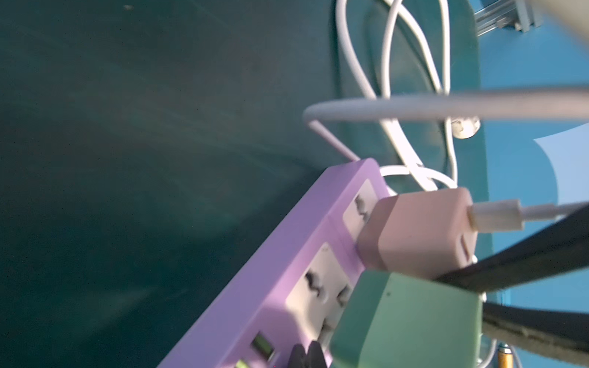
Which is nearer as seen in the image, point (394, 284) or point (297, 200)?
point (394, 284)

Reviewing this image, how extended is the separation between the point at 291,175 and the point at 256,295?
0.216 ft

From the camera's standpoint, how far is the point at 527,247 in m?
0.073

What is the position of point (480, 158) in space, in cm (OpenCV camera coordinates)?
(34.9, -4.4, 45.4)

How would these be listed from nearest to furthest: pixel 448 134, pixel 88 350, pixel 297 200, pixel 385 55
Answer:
1. pixel 88 350
2. pixel 297 200
3. pixel 385 55
4. pixel 448 134

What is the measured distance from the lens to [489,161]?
1.633ft

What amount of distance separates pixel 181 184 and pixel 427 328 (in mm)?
105

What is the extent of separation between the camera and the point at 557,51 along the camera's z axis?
0.454 metres

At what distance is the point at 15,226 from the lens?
72 mm

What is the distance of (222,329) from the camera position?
8.7 cm

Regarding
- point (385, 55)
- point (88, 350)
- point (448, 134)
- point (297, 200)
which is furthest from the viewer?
point (448, 134)

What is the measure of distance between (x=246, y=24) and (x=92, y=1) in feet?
0.203

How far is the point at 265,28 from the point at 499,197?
1.846ft

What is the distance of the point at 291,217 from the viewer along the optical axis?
130 mm

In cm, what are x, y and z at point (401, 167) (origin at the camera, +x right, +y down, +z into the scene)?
(9.2, -1.2, 21.0)

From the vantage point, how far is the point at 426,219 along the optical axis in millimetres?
109

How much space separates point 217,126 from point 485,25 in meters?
0.648

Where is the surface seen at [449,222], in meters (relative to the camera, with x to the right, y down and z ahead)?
(0.066, 0.016, 0.101)

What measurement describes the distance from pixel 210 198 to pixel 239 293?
0.040 m

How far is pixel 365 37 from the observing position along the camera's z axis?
0.686ft

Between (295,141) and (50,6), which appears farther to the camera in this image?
(295,141)

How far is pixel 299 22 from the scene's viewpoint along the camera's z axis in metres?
0.158

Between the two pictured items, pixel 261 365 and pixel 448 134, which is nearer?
pixel 261 365
